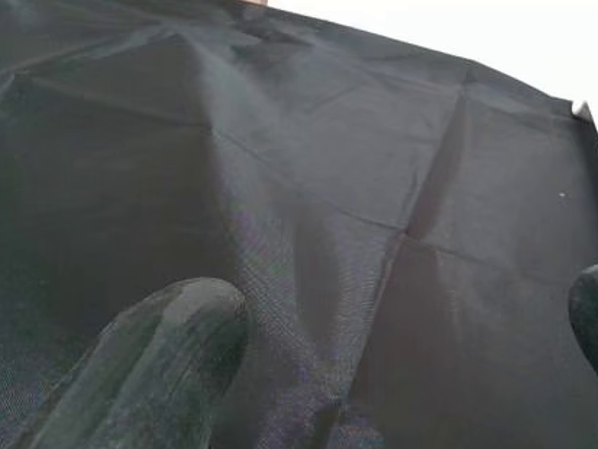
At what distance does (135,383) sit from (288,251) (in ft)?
0.40

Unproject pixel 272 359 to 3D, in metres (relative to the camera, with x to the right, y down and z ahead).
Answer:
(-0.006, 0.033, 0.146)

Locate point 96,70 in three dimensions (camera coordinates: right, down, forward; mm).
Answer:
(-98, -76, 299)

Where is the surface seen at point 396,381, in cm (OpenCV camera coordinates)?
(2.5, 4.0, 14.9)

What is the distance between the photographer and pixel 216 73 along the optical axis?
0.34 m

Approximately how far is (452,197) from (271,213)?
93 millimetres

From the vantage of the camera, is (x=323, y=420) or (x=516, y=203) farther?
(x=516, y=203)

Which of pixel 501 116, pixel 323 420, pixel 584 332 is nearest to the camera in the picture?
pixel 584 332

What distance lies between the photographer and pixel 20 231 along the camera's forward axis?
16.7cm

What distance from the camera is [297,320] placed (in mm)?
161

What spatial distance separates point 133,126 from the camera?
0.25 metres

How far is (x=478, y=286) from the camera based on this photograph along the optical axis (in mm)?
195

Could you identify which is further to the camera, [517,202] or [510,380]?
[517,202]

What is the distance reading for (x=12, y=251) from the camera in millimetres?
159

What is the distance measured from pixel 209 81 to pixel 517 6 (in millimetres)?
317

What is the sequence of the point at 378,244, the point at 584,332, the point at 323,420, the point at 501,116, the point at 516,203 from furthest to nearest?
the point at 501,116, the point at 516,203, the point at 378,244, the point at 323,420, the point at 584,332

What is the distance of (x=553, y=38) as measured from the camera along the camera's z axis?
1.624ft

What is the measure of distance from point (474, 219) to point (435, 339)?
0.09 meters

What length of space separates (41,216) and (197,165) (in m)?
0.07

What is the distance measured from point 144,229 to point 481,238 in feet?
0.42

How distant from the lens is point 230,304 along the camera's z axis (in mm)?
89

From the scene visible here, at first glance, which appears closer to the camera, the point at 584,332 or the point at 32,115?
the point at 584,332

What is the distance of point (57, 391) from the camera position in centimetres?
6.8
